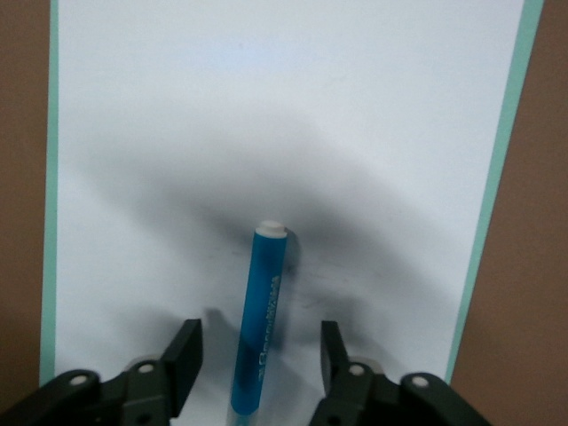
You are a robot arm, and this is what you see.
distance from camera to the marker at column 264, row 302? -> 0.162m
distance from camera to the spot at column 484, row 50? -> 0.155m
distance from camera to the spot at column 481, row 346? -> 0.178m
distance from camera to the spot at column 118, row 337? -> 0.184m
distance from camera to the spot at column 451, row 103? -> 0.159m
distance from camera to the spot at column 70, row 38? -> 0.162m
